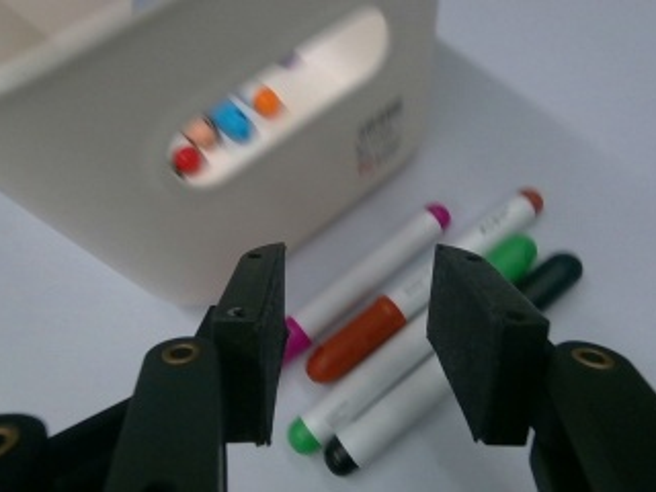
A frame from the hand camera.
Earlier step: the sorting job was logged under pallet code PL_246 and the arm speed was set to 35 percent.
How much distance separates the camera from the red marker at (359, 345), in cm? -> 19.1 centimeters
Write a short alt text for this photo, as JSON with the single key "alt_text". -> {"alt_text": "Black gripper fingers over four markers beside a pale plastic bin"}
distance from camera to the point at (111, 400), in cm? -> 20.6 centimeters
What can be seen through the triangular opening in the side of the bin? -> The opening is not triangular but a long slot with rounded ends, and colourful marker tips show through it.
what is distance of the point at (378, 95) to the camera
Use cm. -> 17.1 centimeters
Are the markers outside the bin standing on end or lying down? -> They are lying down on the white surface.
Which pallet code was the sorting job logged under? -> PL_246
